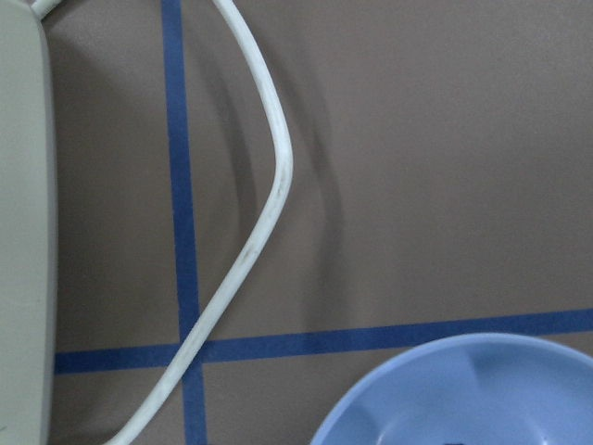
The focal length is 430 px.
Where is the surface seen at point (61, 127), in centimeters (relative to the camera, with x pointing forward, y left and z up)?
(21.7, 11.9, 4.9)

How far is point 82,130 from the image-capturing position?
0.216 metres

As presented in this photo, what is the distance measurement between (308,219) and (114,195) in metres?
0.096

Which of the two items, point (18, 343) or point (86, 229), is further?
point (86, 229)

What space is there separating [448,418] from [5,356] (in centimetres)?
18.0

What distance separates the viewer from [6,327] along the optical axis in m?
0.161

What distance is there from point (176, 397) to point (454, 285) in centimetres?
13.9

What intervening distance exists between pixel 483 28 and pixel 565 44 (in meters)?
0.040

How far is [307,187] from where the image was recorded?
0.207 meters

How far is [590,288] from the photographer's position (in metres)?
0.195

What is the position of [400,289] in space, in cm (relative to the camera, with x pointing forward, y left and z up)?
(20.0, -4.8, -3.0)

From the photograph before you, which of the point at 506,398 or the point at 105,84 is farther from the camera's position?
the point at 105,84

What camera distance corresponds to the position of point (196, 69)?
21.6 cm

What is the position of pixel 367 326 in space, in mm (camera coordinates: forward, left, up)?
(199, -33, -48)

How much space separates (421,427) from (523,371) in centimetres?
4.9

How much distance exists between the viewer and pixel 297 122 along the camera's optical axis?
211mm

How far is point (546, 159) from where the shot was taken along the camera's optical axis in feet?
0.663

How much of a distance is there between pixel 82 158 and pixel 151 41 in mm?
69

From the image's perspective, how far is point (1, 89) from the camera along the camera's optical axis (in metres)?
0.168

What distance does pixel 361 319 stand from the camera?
0.200 meters
